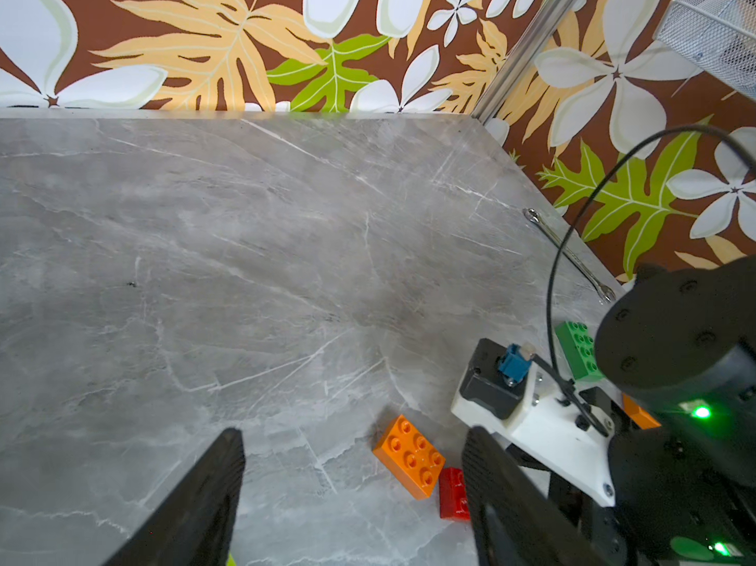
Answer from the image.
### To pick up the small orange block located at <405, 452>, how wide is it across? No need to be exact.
35 millimeters

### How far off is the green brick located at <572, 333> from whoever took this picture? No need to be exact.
426 millimeters

